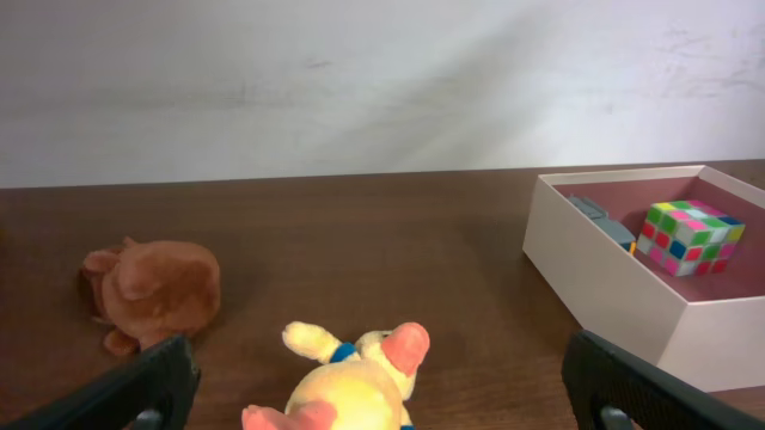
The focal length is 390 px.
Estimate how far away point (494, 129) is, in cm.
59.7
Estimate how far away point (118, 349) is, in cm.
30.3
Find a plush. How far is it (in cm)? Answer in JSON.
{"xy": [152, 278], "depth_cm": 28.8}
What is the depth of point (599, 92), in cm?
58.7
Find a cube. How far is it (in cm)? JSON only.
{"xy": [689, 238], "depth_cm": 36.5}
